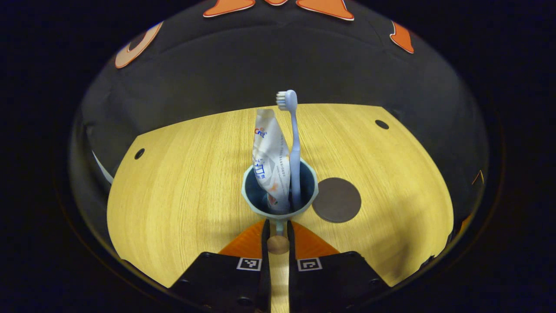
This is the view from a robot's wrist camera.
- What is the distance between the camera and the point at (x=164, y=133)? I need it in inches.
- Maybe 15.1 in.
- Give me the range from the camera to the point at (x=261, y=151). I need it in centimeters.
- 13.2 cm or so.
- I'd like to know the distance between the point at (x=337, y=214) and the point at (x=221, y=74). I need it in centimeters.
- roughly 45.3 cm
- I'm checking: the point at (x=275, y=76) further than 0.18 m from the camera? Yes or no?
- yes
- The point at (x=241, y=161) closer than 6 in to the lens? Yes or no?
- no
